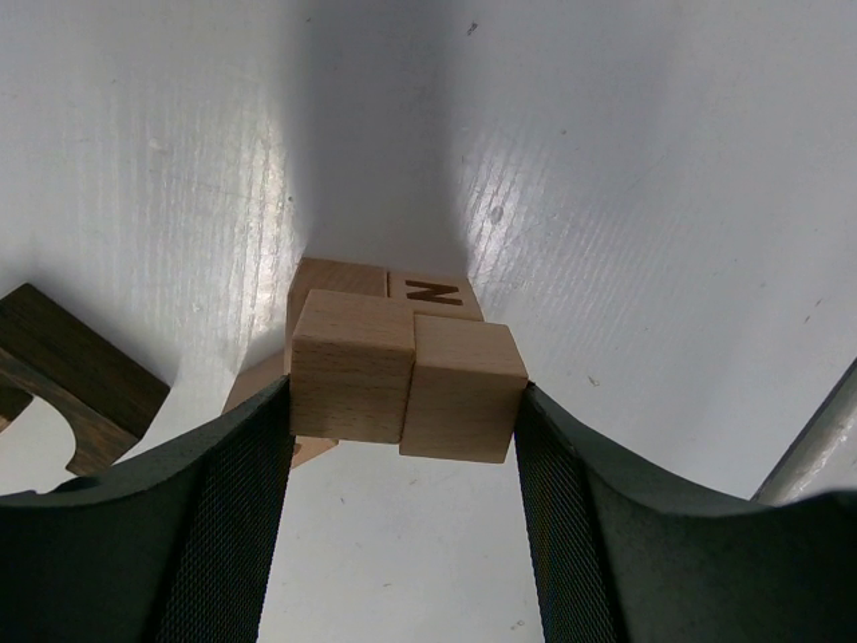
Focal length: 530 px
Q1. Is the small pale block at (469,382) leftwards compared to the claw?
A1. no

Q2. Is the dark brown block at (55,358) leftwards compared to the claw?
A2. yes

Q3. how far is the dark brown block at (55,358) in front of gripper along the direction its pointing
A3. 0.014m forward.

